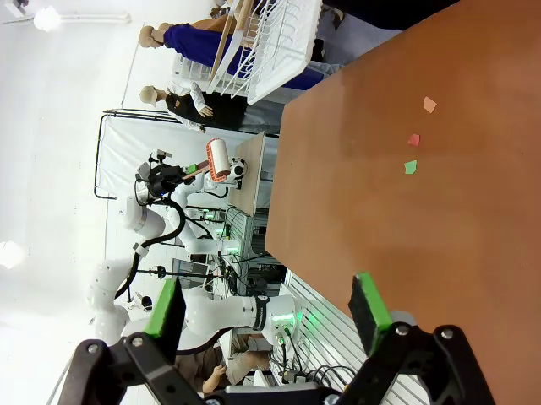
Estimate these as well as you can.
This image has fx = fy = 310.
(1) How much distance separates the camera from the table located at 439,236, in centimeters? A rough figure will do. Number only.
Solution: 41
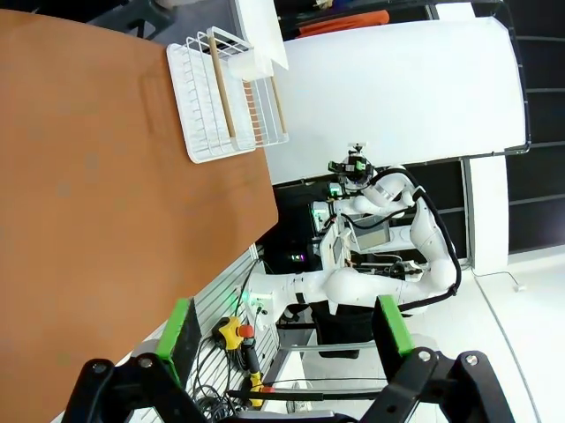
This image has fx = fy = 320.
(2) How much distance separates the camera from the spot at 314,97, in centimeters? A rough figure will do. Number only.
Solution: 174
